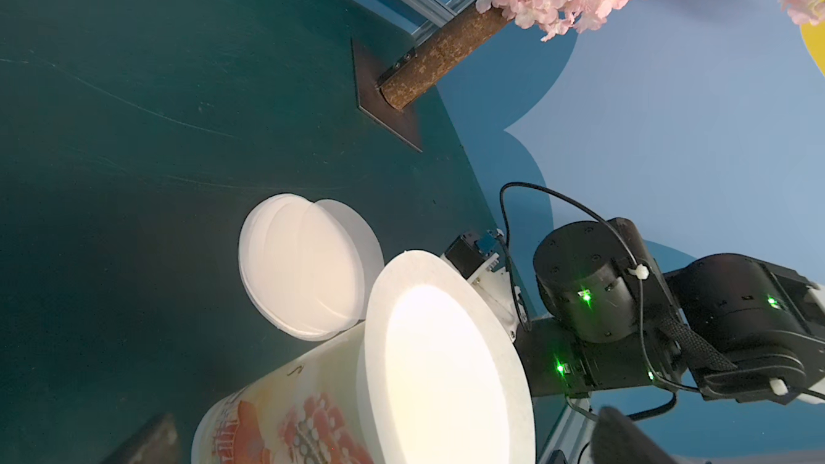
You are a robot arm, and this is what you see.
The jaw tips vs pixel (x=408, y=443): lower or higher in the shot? higher
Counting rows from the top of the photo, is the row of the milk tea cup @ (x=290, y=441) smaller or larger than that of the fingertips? larger
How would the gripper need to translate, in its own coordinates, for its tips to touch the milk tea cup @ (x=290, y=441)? left 4.2 centimetres, down 9.2 centimetres and forward 5.1 centimetres
